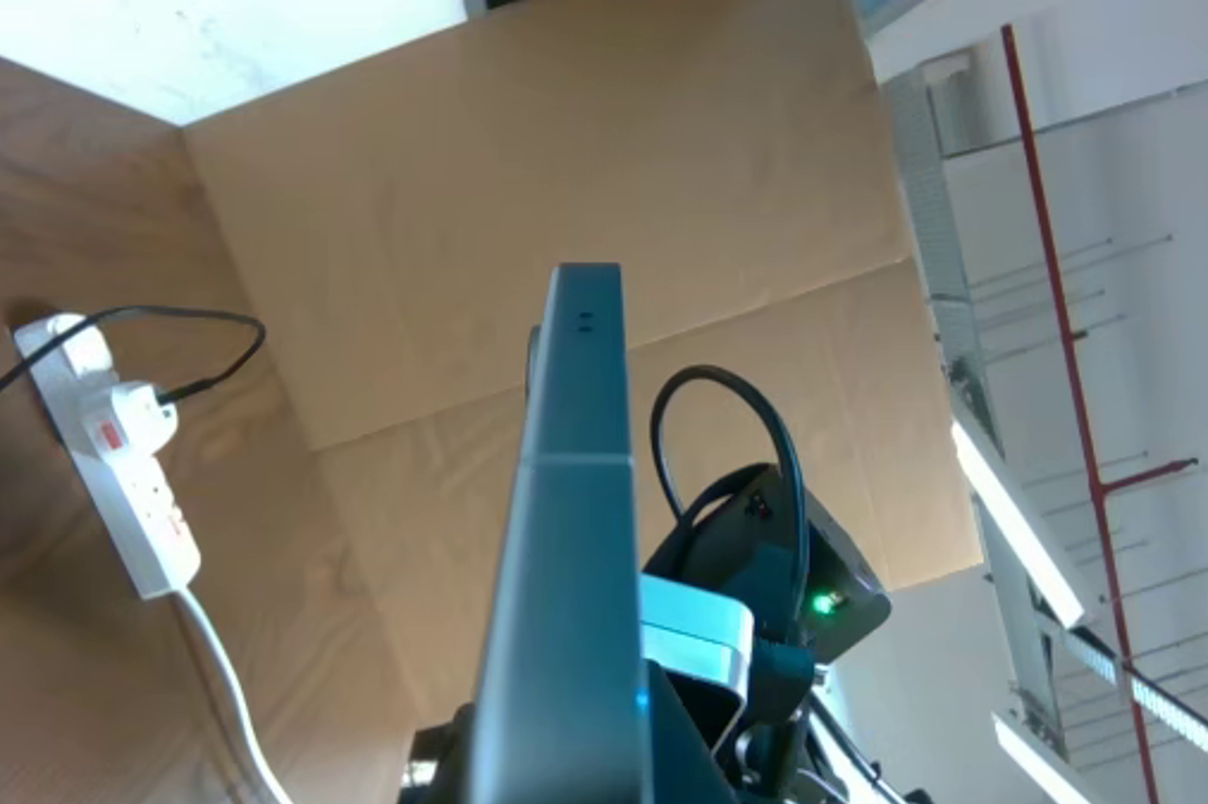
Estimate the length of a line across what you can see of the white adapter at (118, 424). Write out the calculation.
Real size ≈ 18.6 cm
Edges: (74, 336), (193, 573)
Size in the image = √((193 − 74)² + (573 − 336)²) = 265 px
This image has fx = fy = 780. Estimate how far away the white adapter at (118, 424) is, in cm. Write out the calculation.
Depth = focal length × real size ÷ size in the image = 780 × 18.6 ÷ 265 = 54.7 cm
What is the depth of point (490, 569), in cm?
100.8
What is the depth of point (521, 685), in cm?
6.4
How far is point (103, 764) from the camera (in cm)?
46.5
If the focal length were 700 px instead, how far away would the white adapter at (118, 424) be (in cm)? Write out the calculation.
Depth = focal length × real size ÷ size in the image = 700 × 18.6 ÷ 265 = 49.1 cm
